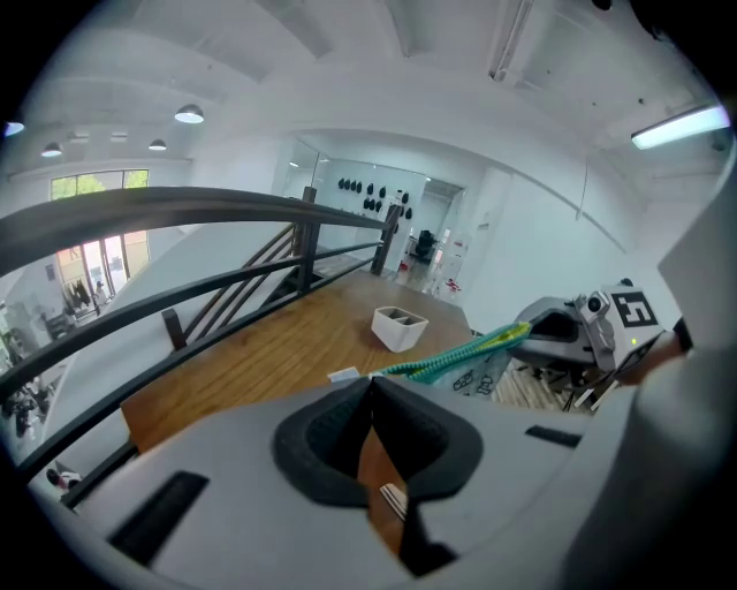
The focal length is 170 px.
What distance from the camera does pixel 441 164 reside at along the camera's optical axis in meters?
2.956

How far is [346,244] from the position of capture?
14.147 feet

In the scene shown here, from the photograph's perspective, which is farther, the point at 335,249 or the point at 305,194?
the point at 305,194

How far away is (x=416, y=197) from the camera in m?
3.476

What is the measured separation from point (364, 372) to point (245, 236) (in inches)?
87.26

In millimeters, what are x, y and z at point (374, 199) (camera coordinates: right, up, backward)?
(132, 2109, -3744)

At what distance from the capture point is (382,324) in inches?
17.54

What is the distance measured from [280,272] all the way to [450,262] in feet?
9.399

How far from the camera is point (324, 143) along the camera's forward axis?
10.183ft

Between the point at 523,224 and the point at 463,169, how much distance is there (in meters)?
2.160

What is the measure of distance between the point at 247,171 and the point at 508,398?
5282 millimetres

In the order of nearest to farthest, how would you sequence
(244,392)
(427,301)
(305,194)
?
(244,392) → (427,301) → (305,194)

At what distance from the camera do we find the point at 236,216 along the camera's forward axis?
1.177ft

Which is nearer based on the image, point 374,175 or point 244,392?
point 244,392

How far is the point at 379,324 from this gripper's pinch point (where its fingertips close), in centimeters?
34.8

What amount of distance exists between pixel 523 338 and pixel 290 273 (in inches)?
113.40

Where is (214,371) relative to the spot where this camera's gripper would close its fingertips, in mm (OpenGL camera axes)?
(-283, -91, -121)

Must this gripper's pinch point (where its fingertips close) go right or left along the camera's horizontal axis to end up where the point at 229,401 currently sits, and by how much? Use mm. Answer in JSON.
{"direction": "left", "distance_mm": 227}

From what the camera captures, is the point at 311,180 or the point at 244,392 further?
the point at 311,180

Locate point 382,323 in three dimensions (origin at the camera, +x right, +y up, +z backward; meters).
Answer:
(0.036, -0.085, -0.445)

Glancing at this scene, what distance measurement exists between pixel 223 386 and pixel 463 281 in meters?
2.680

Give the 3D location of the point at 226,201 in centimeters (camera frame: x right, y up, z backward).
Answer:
(-33.7, 21.2, -31.2)

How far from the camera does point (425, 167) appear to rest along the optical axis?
10.147 feet

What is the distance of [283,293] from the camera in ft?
7.638

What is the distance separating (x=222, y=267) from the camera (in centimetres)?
162.4

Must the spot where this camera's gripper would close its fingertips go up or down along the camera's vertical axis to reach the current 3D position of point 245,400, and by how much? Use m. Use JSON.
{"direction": "down", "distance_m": 0.122}

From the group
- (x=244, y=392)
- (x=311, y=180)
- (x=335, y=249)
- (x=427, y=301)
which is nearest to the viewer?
(x=244, y=392)
